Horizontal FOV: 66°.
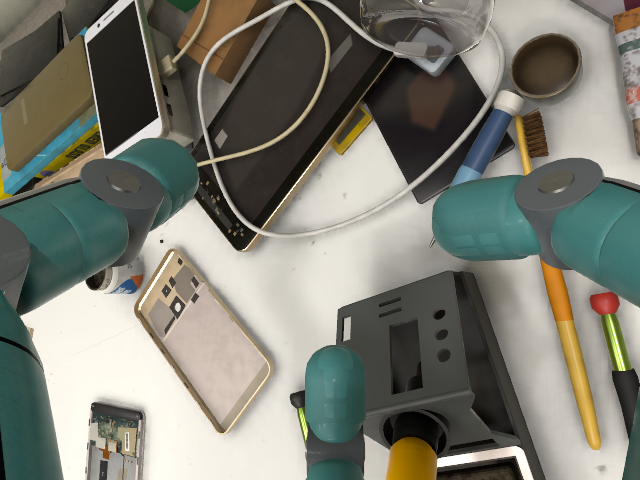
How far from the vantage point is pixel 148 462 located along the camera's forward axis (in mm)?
437

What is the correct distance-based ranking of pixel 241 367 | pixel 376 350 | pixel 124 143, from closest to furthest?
pixel 376 350
pixel 241 367
pixel 124 143

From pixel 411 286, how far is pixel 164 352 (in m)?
0.26

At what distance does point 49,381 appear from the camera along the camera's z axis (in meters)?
0.53

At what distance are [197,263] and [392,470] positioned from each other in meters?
0.27

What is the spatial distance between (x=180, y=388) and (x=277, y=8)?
1.063ft

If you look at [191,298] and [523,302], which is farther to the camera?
[191,298]

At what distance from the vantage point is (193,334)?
0.42m

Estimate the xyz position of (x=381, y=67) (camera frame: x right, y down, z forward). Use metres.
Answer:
(0.043, -0.119, 0.342)

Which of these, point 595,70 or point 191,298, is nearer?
point 595,70

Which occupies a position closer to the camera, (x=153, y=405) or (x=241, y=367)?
(x=241, y=367)

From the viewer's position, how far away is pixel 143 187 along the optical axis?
100 millimetres

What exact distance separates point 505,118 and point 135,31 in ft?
1.07

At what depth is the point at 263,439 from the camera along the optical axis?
37.5cm

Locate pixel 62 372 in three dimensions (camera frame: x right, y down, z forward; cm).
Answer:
(-26.9, 13.8, 51.6)

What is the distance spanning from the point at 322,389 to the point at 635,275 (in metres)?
0.09

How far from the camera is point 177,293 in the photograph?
438 millimetres

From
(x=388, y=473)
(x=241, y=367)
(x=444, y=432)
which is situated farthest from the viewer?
(x=241, y=367)

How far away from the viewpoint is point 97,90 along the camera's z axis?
455mm

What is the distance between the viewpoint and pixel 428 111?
33.0 centimetres

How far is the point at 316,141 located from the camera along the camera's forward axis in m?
0.36

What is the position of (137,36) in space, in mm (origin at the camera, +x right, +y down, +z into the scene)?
(-160, -178, 432)

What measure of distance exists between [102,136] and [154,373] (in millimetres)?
218
